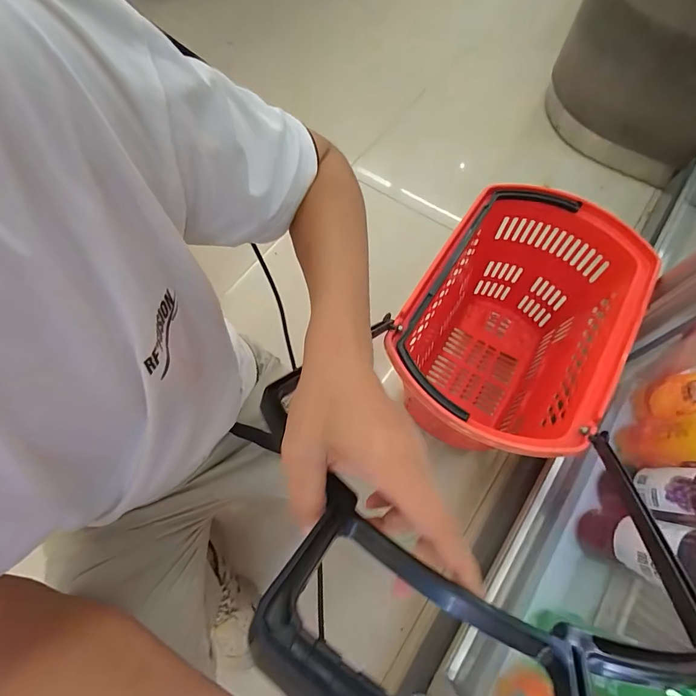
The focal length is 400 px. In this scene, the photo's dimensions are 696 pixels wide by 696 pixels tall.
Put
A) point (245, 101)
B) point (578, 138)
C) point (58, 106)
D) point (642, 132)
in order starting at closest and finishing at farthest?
point (58, 106), point (245, 101), point (642, 132), point (578, 138)

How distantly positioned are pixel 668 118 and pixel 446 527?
51.99 inches

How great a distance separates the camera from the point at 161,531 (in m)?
0.48

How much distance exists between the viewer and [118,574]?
0.45 metres

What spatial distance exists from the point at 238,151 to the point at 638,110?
126.1 cm

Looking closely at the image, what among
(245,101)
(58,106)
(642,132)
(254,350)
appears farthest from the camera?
(642,132)

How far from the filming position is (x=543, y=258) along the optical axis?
31.00 inches

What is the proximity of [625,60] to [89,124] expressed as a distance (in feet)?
4.20

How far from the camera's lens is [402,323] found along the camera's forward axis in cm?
60.9

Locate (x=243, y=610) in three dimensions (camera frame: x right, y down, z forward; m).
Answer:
(-0.185, 0.463, 0.697)

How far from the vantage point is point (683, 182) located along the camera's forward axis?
41.94 inches

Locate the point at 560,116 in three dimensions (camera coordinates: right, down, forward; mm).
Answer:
(658, -716, 1221)

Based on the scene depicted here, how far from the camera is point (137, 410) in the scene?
290 millimetres

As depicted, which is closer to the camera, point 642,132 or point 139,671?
point 139,671

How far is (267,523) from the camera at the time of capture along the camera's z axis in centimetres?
82.7

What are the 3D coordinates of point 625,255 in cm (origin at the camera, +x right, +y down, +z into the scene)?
(47.8, -16.0, 68.2)

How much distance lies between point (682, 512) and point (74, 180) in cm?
71.8

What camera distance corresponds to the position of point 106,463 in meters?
0.29

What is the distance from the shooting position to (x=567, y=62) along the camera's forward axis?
3.593 feet

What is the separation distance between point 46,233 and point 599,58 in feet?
4.37

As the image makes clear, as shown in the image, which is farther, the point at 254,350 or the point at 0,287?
the point at 254,350

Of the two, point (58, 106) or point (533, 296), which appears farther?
point (533, 296)

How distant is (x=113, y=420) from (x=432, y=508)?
0.726 ft
